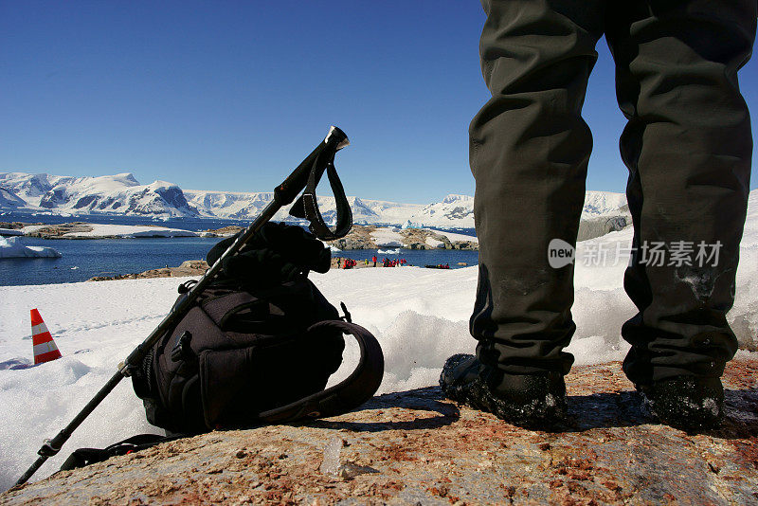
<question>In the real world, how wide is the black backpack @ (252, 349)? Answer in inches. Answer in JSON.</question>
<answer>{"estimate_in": 13.1}</answer>
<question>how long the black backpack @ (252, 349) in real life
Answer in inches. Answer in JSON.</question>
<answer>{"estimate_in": 21.9}</answer>
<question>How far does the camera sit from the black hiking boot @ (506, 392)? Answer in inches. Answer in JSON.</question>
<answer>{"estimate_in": 28.8}</answer>
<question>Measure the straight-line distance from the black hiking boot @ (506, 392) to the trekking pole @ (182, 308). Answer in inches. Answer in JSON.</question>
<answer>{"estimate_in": 23.6}</answer>
